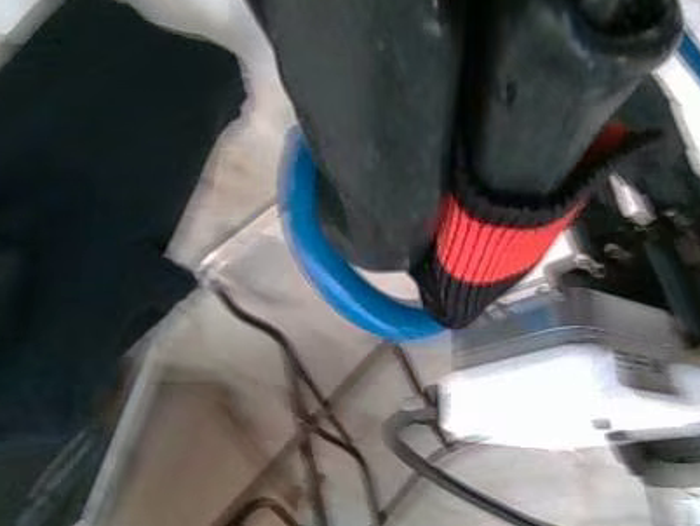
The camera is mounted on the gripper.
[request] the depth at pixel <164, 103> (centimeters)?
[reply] 90.9 centimeters.
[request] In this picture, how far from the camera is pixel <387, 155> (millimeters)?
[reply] 81 millimeters.
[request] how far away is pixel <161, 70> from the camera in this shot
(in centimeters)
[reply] 91.9 centimeters.
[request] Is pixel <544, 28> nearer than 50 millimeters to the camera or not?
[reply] Nope.
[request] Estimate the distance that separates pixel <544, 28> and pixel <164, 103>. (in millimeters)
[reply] 895 millimeters.
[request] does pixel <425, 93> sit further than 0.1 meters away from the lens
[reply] Nope.
